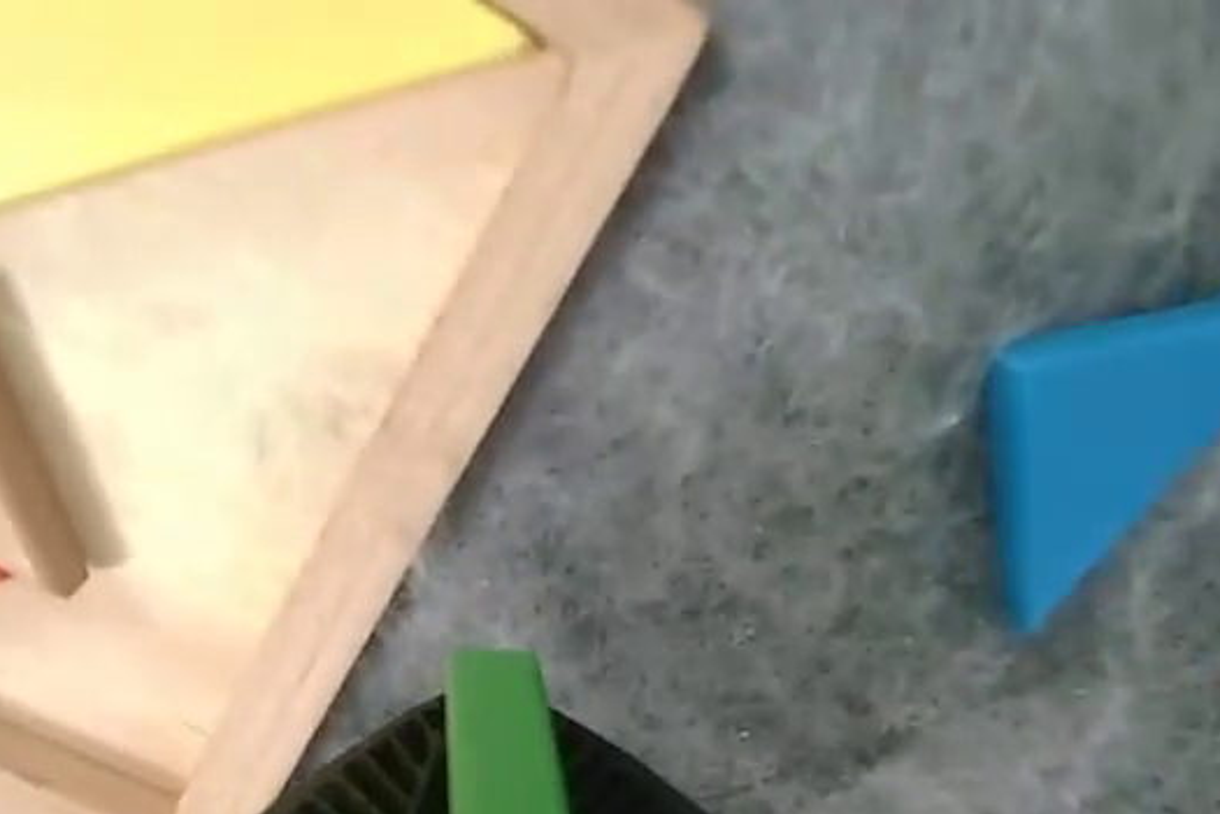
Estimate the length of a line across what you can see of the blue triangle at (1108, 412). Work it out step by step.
Physical size ≈ 2.3 cm
Endpoints: (1027, 335), (1175, 476)
Size in pixels = √((1175 − 1027)² + (476 − 335)²) = 204 px
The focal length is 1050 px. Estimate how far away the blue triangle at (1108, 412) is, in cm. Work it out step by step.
Distance = focal length × physical size ÷ size in pixels = 1050 × 2.3 ÷ 204 = 11.8 cm
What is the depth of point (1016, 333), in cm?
12.2
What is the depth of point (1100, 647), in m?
0.14
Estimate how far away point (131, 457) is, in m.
0.12
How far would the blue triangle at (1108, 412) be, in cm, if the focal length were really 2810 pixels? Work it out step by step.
Distance = focal length × physical size ÷ size in pixels = 2810 × 2.3 ÷ 204 = 31.7 cm
